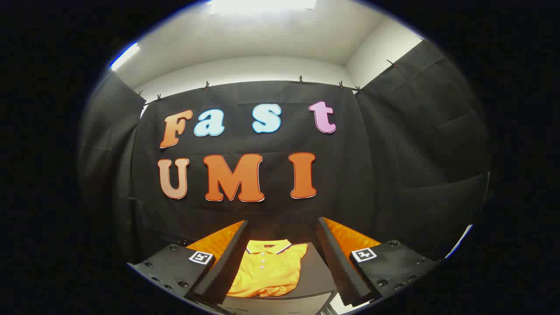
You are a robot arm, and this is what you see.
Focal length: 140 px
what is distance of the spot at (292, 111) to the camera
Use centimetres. 103.8
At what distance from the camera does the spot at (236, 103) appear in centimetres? 100.4
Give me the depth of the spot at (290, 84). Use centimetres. 112.0
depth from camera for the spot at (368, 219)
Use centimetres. 93.2
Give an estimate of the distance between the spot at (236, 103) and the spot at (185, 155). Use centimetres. 59.9
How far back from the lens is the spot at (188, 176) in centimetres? 82.5
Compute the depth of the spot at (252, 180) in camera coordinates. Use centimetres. 87.9
